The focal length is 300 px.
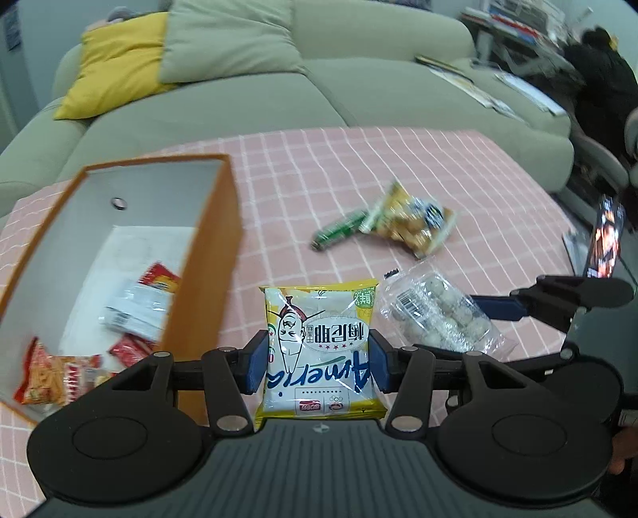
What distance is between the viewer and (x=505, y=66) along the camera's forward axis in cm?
112.8

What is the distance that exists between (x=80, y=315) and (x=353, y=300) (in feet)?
1.130

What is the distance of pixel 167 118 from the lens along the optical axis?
0.578 m

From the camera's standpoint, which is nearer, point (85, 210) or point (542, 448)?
point (542, 448)

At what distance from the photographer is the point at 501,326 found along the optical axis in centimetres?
30.8

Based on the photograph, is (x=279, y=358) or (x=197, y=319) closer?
(x=279, y=358)

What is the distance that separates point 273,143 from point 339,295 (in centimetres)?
43.7

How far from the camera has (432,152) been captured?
529 millimetres

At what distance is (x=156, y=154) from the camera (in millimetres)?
490

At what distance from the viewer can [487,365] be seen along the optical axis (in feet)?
0.277

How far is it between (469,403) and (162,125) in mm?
732

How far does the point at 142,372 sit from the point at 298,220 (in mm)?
328

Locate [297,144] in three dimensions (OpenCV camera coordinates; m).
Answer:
(-0.040, -0.221, 0.506)

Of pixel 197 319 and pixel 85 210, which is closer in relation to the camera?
pixel 197 319

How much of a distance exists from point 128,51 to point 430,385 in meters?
1.114

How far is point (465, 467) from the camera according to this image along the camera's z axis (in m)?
0.043

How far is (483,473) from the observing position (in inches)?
1.59

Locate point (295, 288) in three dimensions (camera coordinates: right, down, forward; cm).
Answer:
(-1.3, 1.1, 15.5)

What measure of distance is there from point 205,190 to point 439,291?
27.3 centimetres

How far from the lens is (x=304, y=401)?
0.441 ft

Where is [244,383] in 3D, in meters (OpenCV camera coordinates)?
(-0.027, 0.042, 0.098)

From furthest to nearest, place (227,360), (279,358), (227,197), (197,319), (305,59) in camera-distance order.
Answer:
(305,59), (227,197), (197,319), (279,358), (227,360)

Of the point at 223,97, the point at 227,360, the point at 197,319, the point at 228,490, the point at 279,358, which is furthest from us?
the point at 223,97
